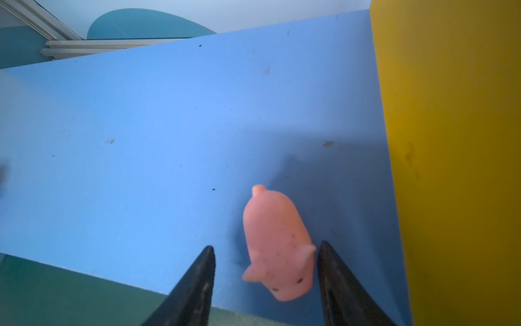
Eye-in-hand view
(1) how much to move the arm left or right and up or down so it lines up with the small pink plastic pig at (281, 248)
In cm, please. Use signs: + is right and down.
Solution: (+1.0, -1.1)
